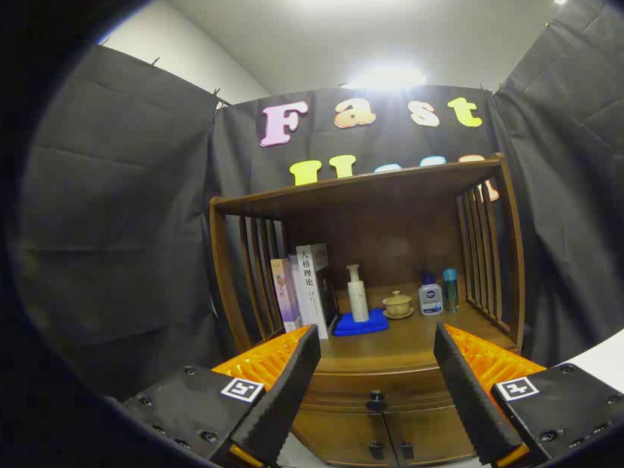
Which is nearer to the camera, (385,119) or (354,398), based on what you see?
(354,398)

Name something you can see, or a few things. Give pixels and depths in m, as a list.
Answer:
- pump bottle (358, 293): 0.620 m
- closed drawer (375, 381): 0.354 m

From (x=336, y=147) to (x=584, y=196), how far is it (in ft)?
4.307

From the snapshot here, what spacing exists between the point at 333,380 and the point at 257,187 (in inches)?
44.25

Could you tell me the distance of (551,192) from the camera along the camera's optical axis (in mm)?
737

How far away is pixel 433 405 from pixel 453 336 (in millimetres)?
380

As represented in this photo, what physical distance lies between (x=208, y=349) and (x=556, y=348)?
1.580 m

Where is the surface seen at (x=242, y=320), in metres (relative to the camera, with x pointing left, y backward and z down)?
(0.155, -0.475, 0.201)

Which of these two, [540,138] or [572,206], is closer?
[572,206]

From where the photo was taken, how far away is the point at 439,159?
4.013ft

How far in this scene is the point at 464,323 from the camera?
0.467 m

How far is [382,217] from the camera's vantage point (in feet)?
2.330

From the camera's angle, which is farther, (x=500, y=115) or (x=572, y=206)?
(x=500, y=115)

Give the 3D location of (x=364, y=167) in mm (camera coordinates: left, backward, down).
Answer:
(-273, -1278, -418)

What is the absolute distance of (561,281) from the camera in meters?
0.639

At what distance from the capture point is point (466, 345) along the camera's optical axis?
9.6 centimetres

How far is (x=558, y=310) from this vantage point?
637 mm

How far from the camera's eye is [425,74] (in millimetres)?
2062
